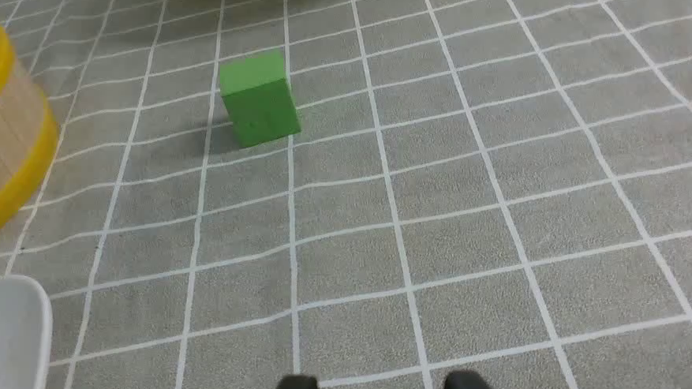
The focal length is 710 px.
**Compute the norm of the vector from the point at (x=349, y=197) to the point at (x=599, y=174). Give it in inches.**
Estimated: 4.6 inches.

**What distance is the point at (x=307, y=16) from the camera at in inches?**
Its depth is about 20.5 inches.

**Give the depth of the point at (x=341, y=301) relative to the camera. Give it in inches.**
11.8 inches.

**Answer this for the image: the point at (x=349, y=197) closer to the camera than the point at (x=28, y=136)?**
Yes

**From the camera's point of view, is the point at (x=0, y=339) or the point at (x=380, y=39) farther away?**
The farther one is the point at (x=380, y=39).

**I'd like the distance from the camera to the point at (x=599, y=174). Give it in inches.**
12.8 inches from the camera.

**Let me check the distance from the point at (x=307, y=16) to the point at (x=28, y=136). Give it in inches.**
Just about 8.2 inches.

